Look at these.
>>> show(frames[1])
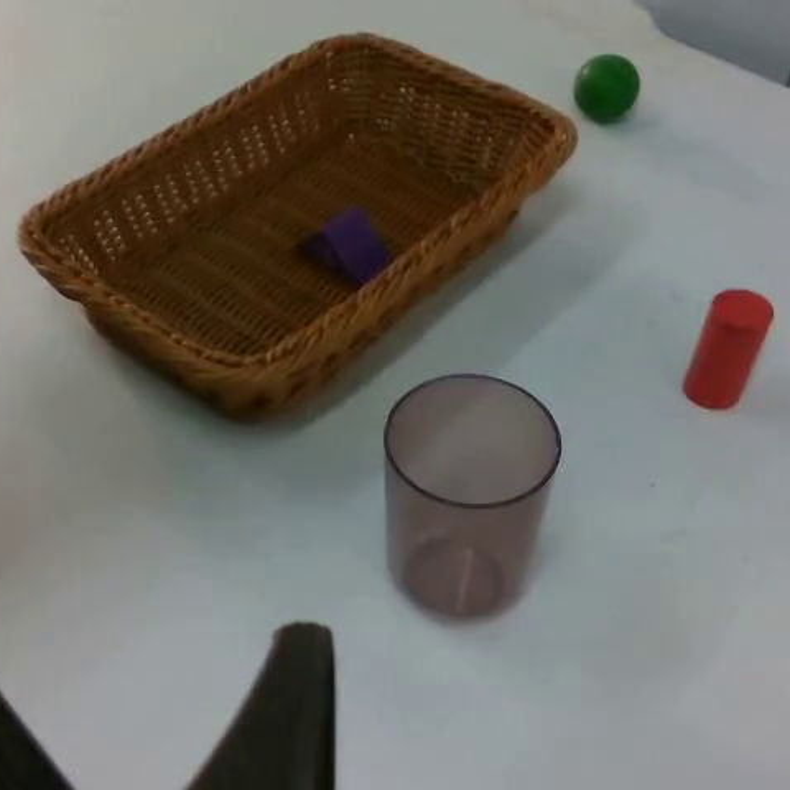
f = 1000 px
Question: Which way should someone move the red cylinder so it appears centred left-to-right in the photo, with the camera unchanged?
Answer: left

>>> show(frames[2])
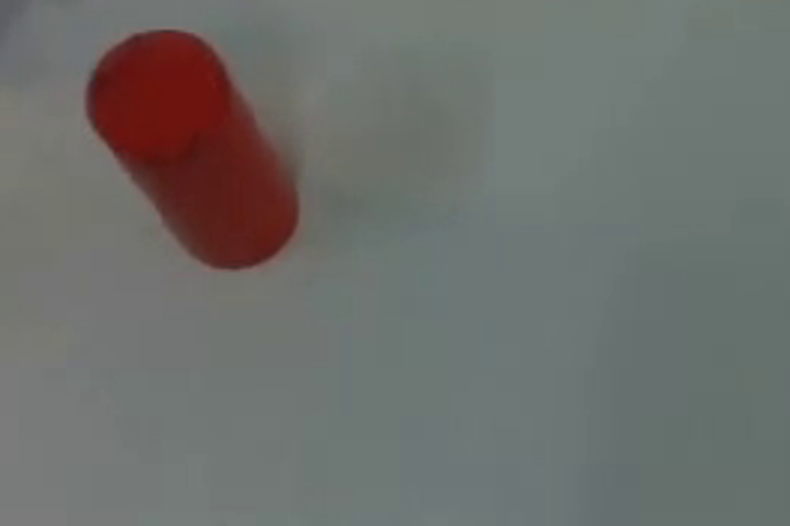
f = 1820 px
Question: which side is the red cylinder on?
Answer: left

